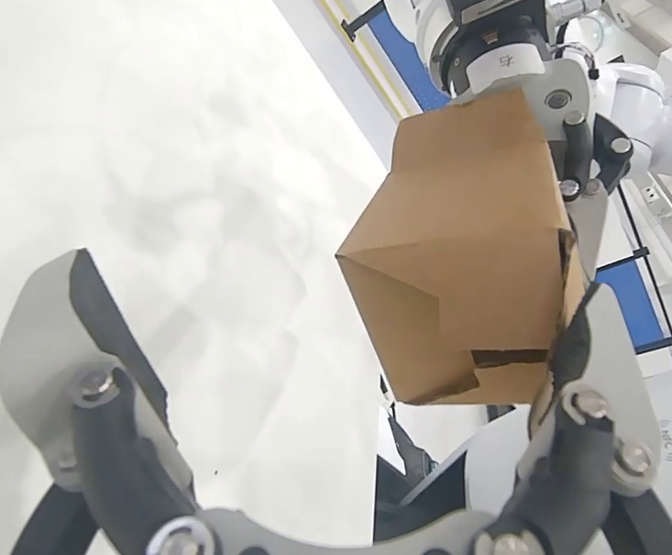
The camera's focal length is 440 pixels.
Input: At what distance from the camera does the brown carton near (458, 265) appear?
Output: The camera is 14.4 cm from the brown carton near (458, 265).
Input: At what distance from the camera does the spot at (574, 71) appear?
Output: The camera is 20.2 cm from the spot at (574, 71).
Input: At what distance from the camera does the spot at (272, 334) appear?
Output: The camera is 36.1 cm from the spot at (272, 334).
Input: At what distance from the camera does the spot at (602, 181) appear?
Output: The camera is 19.3 cm from the spot at (602, 181).
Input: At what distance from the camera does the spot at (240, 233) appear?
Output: The camera is 37.1 cm from the spot at (240, 233).
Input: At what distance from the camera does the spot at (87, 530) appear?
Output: The camera is 8.1 cm from the spot at (87, 530).
